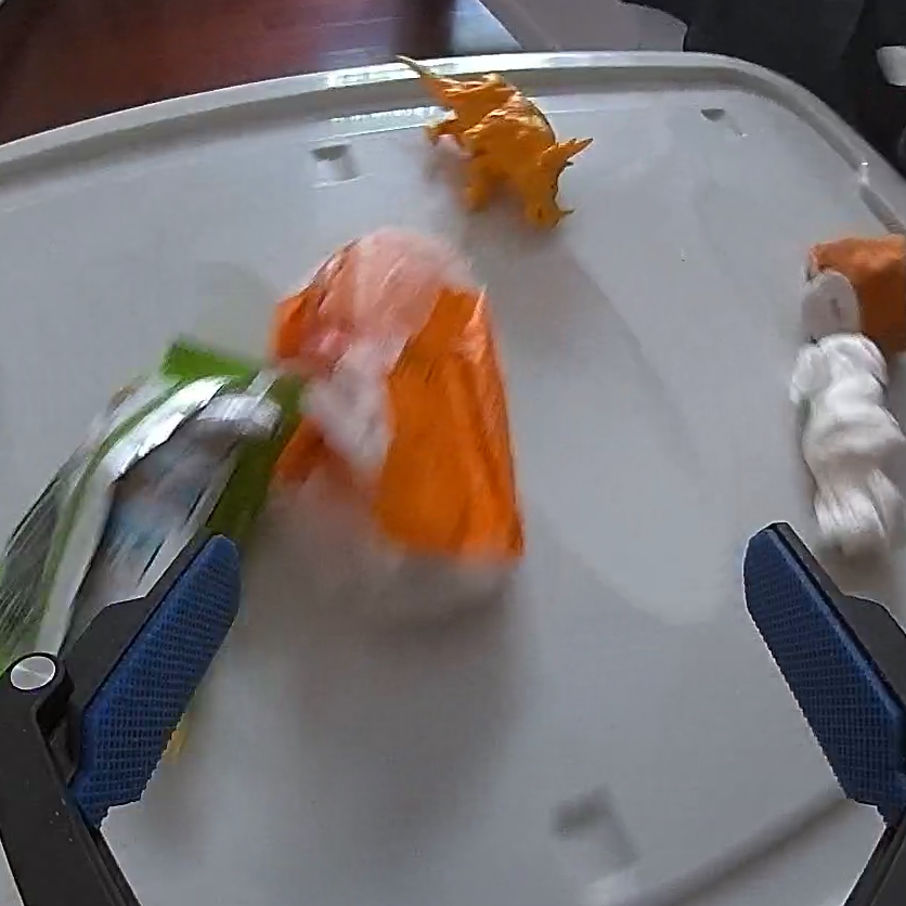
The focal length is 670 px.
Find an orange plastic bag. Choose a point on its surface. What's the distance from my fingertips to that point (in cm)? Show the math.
Where the fingertips would meet: pixel (494, 534), depth ≈ 13.1 cm
Orange plastic bag: pixel (403, 429), depth ≈ 16.1 cm
Ahead = object depth - fingertip depth = 16.1 - 13.1 = 3.0 cm
Right of the fingertips ≈ -2.2 cm
Down from the fingertips ≈ -1.8 cm
Distance = √(ahead² + right² + down²) = √(3.0² + (-2.2)² + (-1.8)²) = 4.1 cm
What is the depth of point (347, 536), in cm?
15.6
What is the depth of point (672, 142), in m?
0.345
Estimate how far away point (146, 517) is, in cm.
15.5
